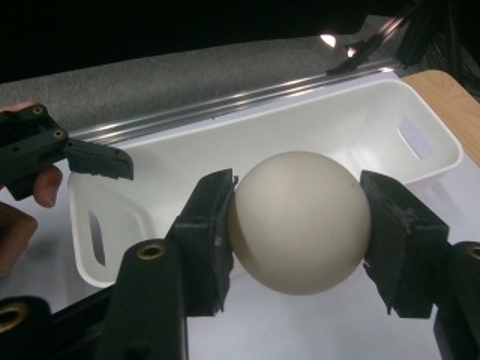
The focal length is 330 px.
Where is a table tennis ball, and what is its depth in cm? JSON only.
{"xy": [300, 207], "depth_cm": 8.3}
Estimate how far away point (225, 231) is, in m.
0.088
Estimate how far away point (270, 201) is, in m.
0.085
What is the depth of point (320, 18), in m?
1.245
